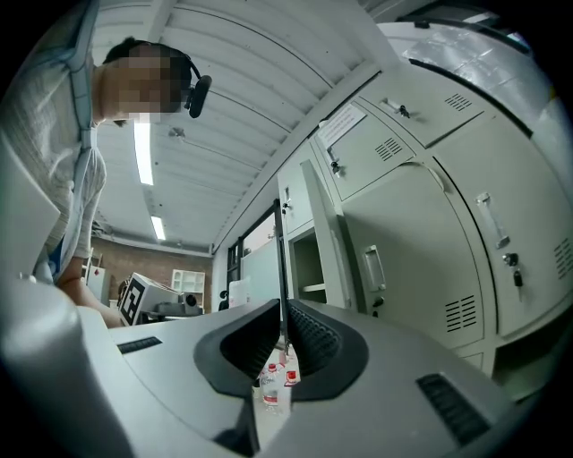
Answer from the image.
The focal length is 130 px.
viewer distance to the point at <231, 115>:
46 in.
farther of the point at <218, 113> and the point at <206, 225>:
The point at <206, 225>.
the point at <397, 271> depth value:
9 in.
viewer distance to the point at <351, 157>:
16 in.
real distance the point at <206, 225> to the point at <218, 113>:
100 in.
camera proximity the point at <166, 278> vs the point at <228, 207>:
The point at <228, 207>.
